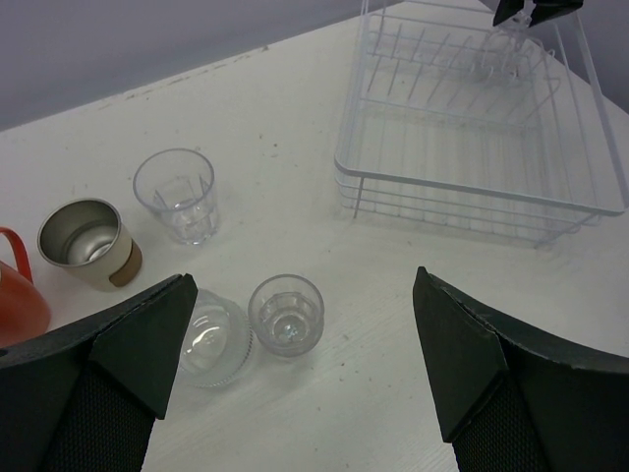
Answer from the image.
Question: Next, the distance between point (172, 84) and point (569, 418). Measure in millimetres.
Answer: 658 millimetres.

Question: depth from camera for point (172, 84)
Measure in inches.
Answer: 23.5 inches.

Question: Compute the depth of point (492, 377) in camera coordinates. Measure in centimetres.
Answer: 8.4 centimetres.

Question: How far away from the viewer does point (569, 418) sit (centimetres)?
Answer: 6.3 centimetres.

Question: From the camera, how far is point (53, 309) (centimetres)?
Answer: 41.8 centimetres.

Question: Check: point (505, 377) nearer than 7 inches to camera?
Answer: Yes.

